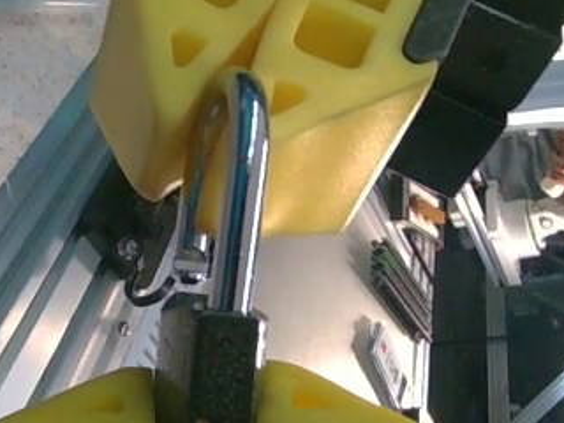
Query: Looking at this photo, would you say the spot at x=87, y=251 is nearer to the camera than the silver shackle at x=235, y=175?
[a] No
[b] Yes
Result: [a]
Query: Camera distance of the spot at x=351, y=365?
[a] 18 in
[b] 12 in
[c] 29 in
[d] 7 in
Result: [c]
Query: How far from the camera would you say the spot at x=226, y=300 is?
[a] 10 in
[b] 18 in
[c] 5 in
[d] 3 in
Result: [d]
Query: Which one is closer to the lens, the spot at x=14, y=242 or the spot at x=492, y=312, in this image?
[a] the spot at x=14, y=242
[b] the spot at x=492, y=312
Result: [a]
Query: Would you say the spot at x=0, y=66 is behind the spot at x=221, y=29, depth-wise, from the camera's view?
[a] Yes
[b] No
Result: [a]
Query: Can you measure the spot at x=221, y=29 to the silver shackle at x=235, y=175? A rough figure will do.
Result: 1 in
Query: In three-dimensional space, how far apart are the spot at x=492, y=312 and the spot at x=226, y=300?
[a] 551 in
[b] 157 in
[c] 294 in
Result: [b]
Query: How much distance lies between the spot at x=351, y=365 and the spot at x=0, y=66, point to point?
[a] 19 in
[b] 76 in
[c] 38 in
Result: [a]
